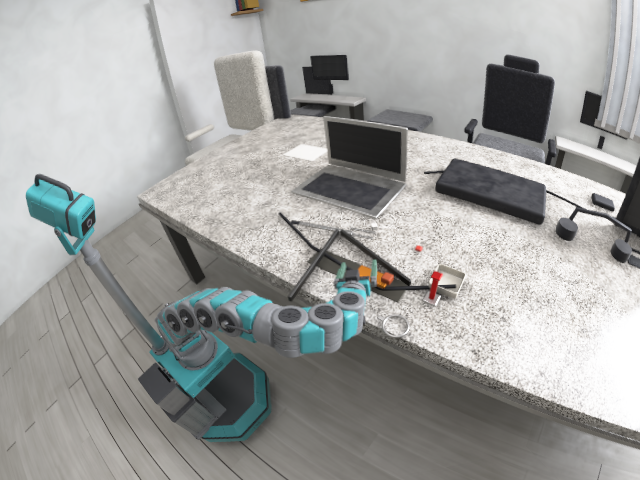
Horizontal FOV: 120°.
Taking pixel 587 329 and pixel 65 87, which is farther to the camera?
pixel 65 87

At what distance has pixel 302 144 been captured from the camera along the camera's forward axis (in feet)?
6.027

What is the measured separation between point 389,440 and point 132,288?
6.932ft

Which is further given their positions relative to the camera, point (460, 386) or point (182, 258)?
point (182, 258)

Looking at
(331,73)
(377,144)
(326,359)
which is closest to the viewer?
(377,144)

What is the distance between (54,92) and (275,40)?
103.37 inches

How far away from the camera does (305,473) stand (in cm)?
107.3

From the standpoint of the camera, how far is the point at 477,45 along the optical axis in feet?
6.654

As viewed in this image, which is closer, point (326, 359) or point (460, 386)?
point (460, 386)

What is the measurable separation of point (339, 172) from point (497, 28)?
2.045 m

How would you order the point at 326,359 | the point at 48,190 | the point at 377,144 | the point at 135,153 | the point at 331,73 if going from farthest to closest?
the point at 331,73 > the point at 135,153 > the point at 326,359 > the point at 377,144 > the point at 48,190

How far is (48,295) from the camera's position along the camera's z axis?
2.117m

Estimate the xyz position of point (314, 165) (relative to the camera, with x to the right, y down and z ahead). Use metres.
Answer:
(-0.029, -0.395, 1.582)

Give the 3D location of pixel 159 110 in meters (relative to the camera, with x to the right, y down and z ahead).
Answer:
(-1.770, -1.428, 2.830)

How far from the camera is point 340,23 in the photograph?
2.645 metres

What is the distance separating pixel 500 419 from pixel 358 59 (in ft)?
10.794

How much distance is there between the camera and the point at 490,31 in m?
1.875

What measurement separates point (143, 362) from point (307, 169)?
1537mm

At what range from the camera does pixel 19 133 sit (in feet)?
5.453

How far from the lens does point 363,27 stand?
254.3 cm

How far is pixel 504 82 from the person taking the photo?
1.859 metres

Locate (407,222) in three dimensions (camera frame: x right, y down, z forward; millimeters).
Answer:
(333, -67, 1126)

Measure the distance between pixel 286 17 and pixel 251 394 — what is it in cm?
374.4
